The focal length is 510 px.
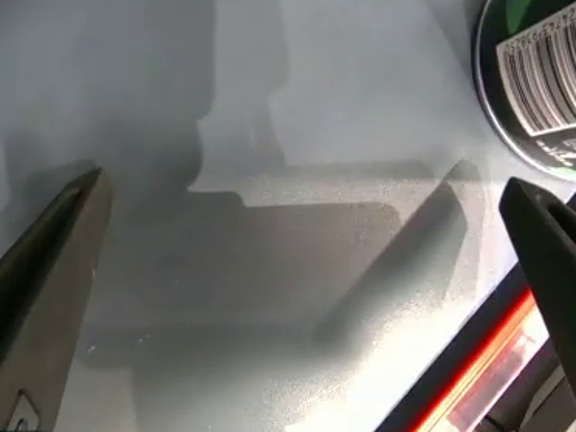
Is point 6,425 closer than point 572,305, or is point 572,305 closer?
point 6,425

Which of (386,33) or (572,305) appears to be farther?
(386,33)

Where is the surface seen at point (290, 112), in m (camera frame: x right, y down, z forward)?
(0.001, -0.027, 0.133)

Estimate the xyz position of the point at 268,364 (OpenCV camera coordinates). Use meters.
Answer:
(-0.005, 0.039, 0.132)

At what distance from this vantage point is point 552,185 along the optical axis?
14.9cm

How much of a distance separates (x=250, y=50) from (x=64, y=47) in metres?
0.046

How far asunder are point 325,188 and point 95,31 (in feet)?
0.231

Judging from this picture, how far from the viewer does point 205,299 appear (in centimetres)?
13.0

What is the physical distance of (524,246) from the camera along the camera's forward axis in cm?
11.8

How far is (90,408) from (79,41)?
0.091 meters

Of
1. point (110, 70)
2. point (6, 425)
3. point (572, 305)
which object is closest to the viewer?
point (6, 425)

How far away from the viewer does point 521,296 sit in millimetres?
147

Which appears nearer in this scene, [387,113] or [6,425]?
[6,425]

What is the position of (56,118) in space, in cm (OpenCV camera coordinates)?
(-5.7, -2.4, 12.4)

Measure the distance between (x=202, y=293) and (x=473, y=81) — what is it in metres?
0.094

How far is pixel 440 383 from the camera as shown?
142 mm

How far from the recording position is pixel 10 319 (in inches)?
3.43

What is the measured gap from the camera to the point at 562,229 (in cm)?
11.0

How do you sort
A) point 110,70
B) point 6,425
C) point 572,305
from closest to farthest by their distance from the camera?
point 6,425 < point 572,305 < point 110,70

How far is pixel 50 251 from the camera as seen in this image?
3.86 inches

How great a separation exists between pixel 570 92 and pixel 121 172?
0.106 m

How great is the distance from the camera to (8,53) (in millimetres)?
122

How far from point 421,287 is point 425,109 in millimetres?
48
